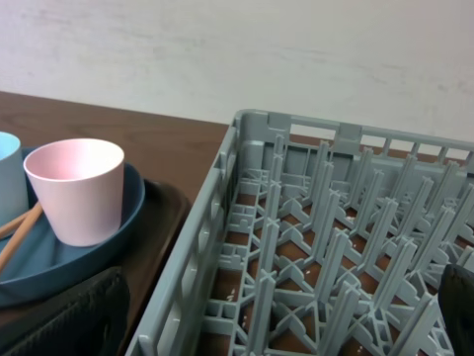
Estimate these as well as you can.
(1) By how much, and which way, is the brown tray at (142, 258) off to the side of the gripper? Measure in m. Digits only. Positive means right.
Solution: -0.127
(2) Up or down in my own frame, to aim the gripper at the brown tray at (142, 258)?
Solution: down
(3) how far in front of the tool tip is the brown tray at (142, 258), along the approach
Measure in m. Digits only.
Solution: 0.169
